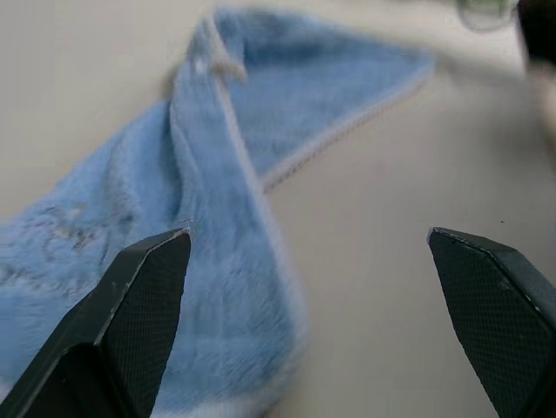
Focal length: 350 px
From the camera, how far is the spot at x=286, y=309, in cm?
Close to 14.8 cm.
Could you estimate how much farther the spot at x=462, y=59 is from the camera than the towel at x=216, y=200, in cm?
Roughly 18.1 cm.
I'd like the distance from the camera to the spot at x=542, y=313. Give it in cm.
Depth: 5.8 cm.
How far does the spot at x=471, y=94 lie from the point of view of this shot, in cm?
Looks like 31.1 cm.
